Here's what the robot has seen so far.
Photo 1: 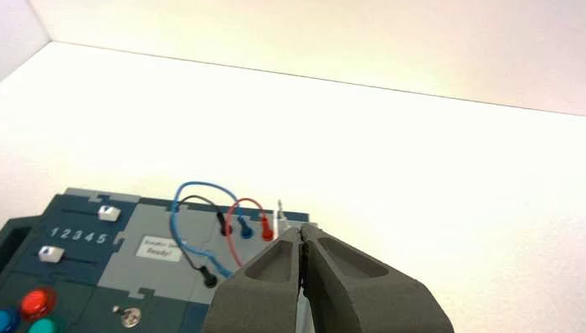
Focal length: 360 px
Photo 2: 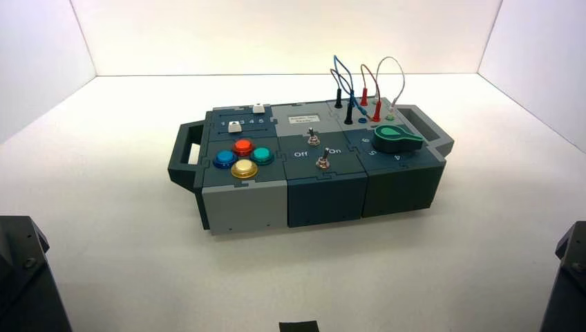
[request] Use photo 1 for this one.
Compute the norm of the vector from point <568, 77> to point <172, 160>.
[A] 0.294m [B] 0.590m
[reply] B
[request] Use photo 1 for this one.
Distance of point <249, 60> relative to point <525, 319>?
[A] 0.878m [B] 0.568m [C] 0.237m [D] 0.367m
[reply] B
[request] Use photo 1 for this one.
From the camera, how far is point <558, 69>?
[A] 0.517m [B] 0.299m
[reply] A
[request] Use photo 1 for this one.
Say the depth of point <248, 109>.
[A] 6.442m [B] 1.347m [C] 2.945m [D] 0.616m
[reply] D
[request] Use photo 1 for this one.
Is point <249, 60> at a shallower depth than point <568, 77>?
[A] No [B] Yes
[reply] A
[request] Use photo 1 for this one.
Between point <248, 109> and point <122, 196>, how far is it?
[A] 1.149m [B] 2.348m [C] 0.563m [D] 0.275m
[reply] D
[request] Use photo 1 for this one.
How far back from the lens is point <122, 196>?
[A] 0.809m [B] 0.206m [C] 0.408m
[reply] C
